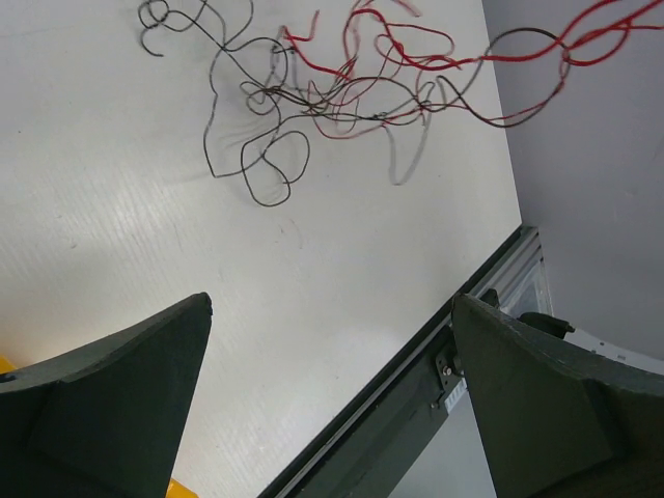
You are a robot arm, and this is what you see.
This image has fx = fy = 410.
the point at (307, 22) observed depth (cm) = 42.3
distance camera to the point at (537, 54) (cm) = 66.8
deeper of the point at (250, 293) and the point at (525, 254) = point at (525, 254)
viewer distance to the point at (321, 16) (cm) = 43.4
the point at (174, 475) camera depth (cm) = 35.8
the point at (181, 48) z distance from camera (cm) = 33.8
